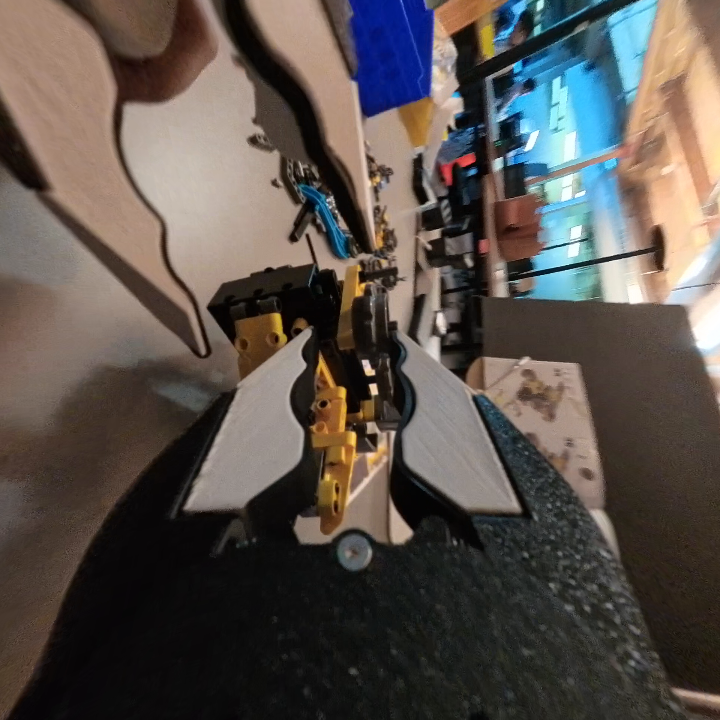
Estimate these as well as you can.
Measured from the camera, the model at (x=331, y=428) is 0.15 meters away.
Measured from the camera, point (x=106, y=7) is 0.09 meters away.
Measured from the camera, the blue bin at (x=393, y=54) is 0.40 meters away.
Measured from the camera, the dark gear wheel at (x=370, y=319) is 0.13 meters away.
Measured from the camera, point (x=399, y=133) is 0.63 meters away.
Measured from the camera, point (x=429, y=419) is 0.08 meters away.
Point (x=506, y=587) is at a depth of 0.05 meters.
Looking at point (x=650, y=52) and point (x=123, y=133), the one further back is point (x=650, y=52).
